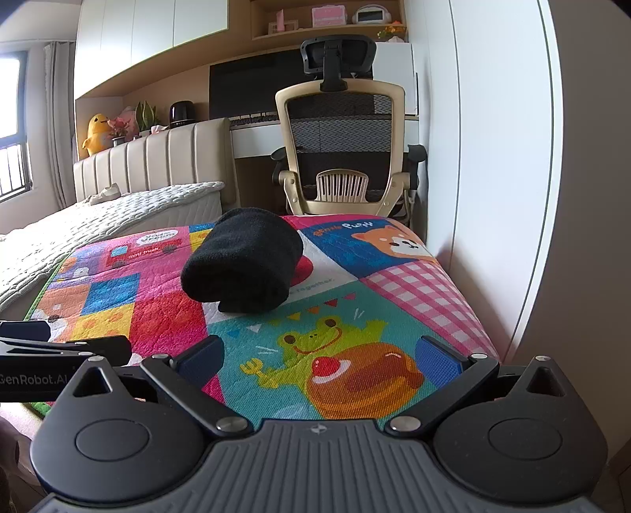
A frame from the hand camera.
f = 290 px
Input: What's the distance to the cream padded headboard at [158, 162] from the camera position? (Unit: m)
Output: around 1.382 m
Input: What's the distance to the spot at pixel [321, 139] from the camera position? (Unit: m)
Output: around 1.021 m
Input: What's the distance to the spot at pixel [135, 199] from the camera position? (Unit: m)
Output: around 1.231 m
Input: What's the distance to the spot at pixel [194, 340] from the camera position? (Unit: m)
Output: around 0.272 m
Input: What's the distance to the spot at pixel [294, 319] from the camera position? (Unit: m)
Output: around 0.301 m
